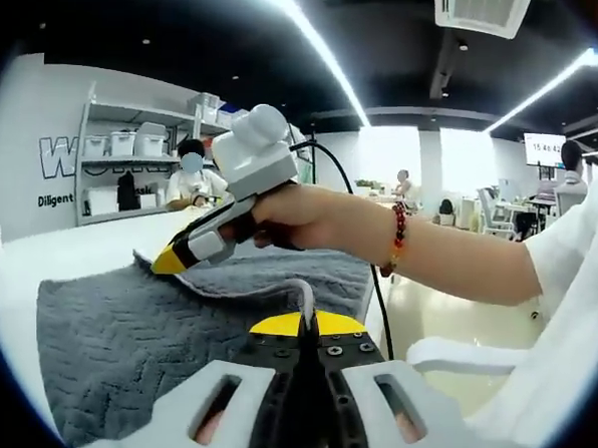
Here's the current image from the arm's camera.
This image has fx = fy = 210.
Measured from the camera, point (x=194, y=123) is 2.27 m away.
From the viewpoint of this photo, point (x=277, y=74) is 2.79 m away.
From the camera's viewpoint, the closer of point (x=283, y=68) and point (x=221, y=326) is point (x=221, y=326).
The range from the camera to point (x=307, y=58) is 2.38 m.
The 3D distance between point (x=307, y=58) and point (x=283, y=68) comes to 0.44 m.
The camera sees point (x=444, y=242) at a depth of 0.17 m.
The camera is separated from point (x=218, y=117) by 2.69 m.
